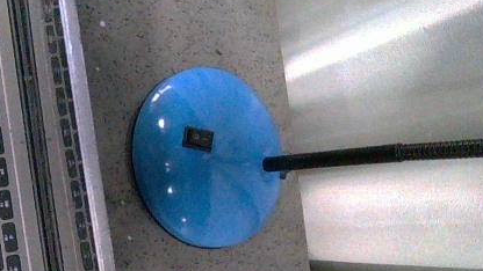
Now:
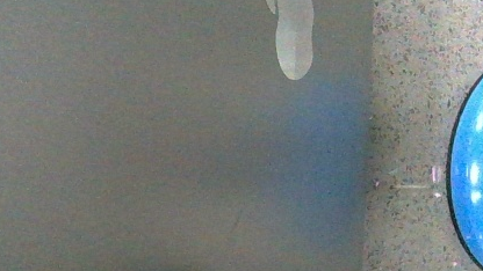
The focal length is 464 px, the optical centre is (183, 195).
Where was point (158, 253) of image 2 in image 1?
out of view
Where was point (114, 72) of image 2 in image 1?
out of view
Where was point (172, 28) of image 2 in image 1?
out of view
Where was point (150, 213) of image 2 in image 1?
out of view
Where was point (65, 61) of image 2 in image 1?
out of view
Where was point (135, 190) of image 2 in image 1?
out of view
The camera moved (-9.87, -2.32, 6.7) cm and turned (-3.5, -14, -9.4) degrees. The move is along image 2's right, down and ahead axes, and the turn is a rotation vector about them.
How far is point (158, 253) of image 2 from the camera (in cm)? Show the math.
In image 1: out of view, so can't triangulate
Estimated depth ≈ 9.0 cm
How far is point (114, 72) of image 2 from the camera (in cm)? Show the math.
In image 1: out of view, so can't triangulate
Estimated depth ≈ 7.8 cm
